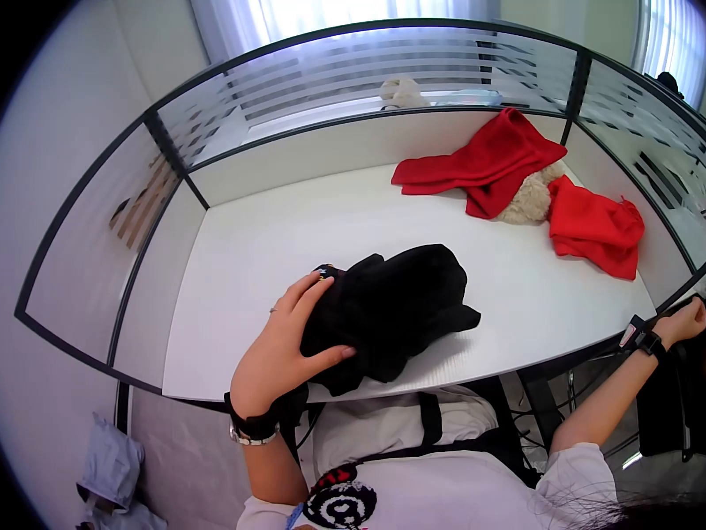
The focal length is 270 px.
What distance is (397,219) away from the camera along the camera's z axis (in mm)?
514

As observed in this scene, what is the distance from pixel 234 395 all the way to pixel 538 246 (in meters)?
0.532

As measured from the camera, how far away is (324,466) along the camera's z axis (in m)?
0.352

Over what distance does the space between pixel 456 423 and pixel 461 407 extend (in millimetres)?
47

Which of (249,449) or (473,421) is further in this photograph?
(473,421)

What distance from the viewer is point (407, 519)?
174mm

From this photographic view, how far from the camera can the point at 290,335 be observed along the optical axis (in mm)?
279

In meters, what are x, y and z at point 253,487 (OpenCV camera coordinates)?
(-0.151, 0.301, 0.263)

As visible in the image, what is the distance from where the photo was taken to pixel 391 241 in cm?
49.5

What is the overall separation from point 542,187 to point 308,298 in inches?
17.51

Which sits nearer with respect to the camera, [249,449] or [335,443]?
[249,449]

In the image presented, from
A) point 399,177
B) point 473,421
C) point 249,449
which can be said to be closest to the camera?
point 249,449

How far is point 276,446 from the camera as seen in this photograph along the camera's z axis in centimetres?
27.0

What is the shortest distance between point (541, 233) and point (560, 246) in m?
0.056

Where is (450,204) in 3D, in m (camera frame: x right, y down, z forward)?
(0.188, -0.121, 0.501)

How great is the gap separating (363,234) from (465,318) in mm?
269

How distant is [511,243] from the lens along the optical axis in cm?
43.2

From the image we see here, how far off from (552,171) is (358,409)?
1.892 feet

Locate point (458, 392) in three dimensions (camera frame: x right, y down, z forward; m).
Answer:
(0.180, 0.221, 0.407)

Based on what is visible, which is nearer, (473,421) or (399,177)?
(473,421)

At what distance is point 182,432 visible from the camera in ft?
3.268

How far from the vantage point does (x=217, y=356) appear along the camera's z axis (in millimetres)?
456

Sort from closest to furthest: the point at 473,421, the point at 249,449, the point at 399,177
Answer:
the point at 249,449
the point at 473,421
the point at 399,177
